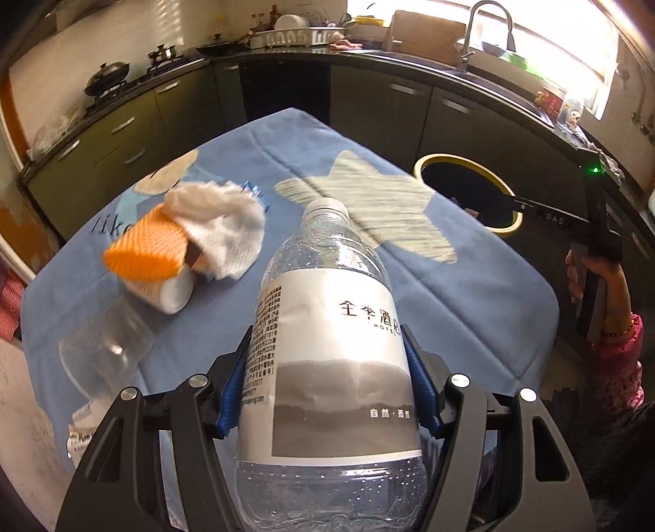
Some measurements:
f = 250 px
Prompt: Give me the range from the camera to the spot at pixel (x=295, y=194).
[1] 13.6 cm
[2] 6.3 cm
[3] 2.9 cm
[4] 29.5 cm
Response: [4]

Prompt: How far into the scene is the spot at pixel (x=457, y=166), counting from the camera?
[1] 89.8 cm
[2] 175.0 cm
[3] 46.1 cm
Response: [3]

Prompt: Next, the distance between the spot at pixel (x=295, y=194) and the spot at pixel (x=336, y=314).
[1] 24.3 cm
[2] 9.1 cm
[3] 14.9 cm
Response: [1]

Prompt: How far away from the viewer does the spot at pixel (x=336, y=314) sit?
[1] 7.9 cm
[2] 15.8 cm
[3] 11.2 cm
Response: [1]

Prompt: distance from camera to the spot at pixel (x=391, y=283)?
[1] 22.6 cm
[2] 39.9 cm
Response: [1]

